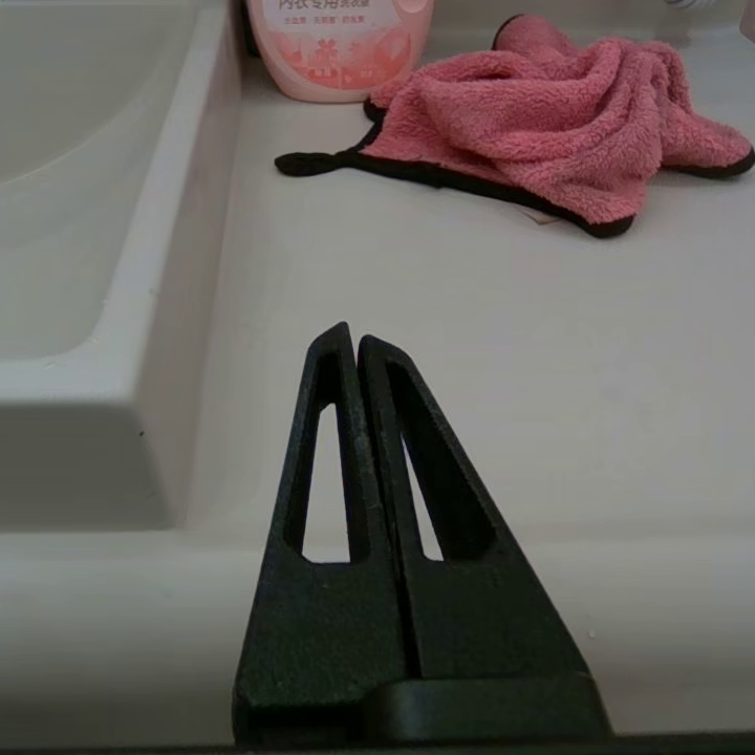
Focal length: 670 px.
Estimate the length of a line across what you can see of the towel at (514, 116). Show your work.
Physical span ≈ 19.7 cm
Edges: (380, 90), (753, 164)
Apparent span = sqrt((753 - 380)^2 + (164 - 90)^2) = 380 px
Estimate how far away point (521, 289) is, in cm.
27.8
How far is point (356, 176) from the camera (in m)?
0.345
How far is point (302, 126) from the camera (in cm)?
38.7
